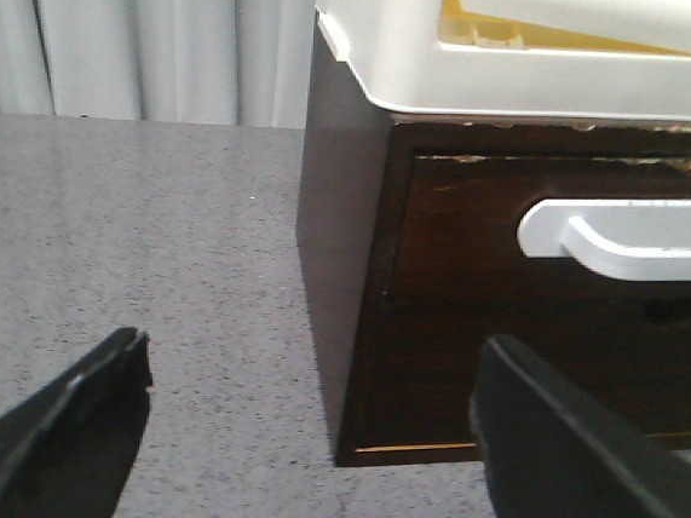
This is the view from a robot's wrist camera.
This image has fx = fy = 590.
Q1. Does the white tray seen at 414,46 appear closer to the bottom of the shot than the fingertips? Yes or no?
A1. no

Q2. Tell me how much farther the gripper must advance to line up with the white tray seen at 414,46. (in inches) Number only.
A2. 5.8

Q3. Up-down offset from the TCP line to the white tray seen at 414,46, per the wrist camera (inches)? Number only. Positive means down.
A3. -1.8

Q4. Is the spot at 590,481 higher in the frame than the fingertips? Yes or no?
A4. no

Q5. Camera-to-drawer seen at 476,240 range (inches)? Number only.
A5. 10.8

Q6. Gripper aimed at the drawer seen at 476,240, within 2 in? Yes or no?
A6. no

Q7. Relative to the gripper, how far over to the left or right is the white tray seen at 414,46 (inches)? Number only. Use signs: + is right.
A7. 1.6

